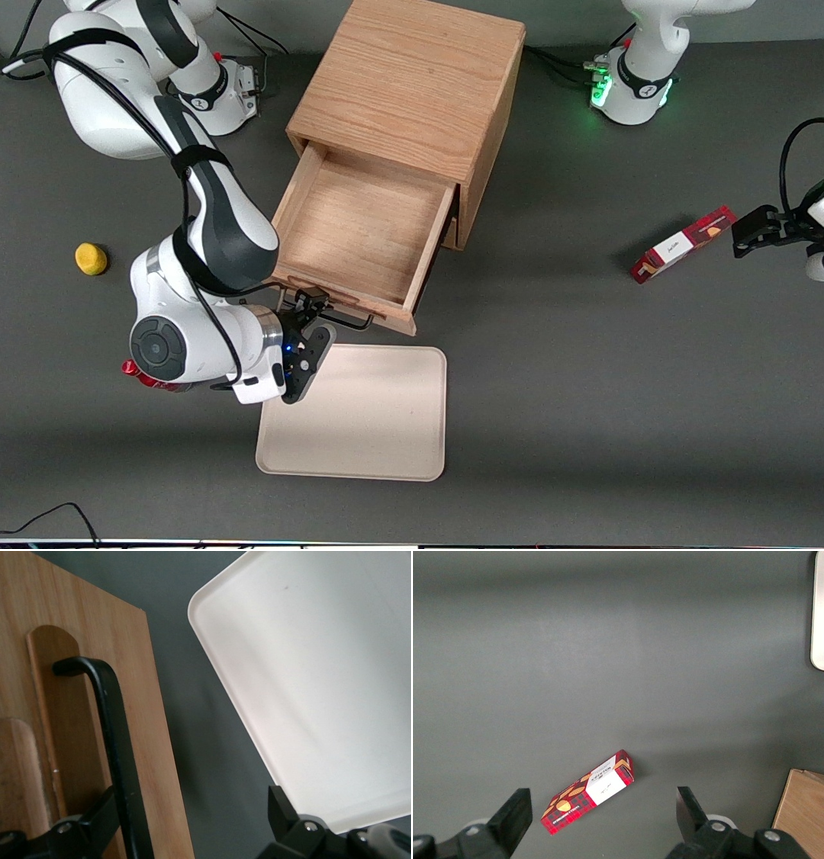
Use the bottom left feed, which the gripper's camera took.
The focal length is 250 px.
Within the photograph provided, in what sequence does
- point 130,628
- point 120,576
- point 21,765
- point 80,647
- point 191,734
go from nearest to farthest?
point 21,765, point 80,647, point 130,628, point 191,734, point 120,576

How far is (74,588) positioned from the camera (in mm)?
163

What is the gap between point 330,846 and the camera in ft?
0.297

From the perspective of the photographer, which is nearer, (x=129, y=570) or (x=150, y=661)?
(x=150, y=661)

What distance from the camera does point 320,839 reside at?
0.285ft

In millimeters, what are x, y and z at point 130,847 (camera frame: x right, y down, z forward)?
(-34, 62, 107)

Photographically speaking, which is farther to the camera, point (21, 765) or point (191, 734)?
point (191, 734)

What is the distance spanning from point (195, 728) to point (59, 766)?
0.270m

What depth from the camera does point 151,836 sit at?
0.543 feet

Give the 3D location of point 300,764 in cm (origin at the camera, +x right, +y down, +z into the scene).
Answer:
(12.4, 8.0, 33.3)

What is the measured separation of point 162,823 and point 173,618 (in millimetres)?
307

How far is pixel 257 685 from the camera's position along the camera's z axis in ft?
1.139

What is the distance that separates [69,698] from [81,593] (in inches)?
3.10

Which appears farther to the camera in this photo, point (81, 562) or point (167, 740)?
point (81, 562)

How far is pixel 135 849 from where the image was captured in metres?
0.107

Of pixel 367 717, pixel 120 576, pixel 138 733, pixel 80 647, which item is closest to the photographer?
pixel 80 647

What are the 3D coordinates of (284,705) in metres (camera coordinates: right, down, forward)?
(0.103, 0.000, 0.335)

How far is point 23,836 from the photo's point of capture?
92 mm

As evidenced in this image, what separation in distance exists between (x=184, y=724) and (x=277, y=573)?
25.2 centimetres

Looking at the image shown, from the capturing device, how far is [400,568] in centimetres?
27.9

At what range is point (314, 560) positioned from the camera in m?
0.310

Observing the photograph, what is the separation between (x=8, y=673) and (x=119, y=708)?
0.055m

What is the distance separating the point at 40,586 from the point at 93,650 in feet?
0.147
